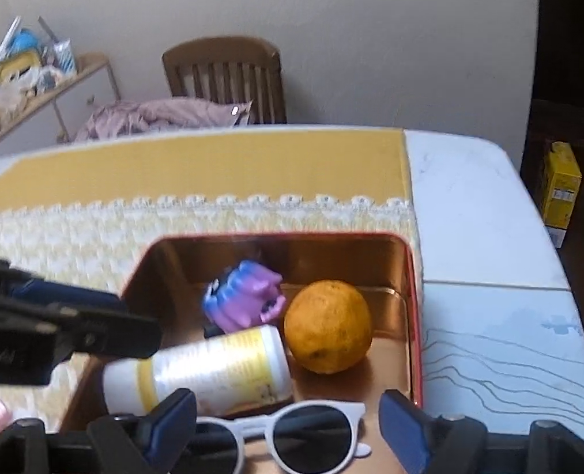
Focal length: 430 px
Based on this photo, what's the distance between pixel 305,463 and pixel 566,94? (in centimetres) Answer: 300.1
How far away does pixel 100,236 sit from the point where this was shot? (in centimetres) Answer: 43.2
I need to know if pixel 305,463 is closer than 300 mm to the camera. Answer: yes
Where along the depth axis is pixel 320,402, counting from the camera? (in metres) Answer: 0.216
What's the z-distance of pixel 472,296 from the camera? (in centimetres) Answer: 30.7
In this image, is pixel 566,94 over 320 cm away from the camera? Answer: no
